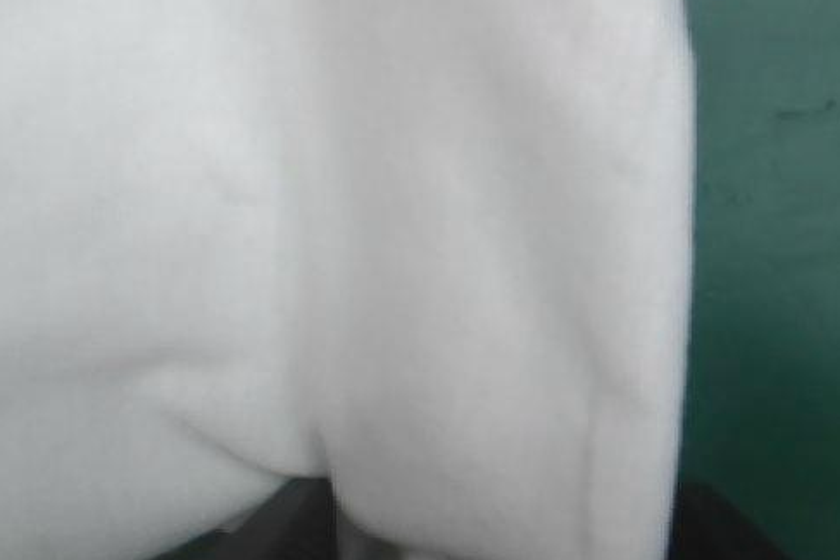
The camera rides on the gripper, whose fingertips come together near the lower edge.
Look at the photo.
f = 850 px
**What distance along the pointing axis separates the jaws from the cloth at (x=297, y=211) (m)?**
~0.006 m

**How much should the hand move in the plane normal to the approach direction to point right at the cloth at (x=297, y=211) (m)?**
0.026 m left and 0.047 m up

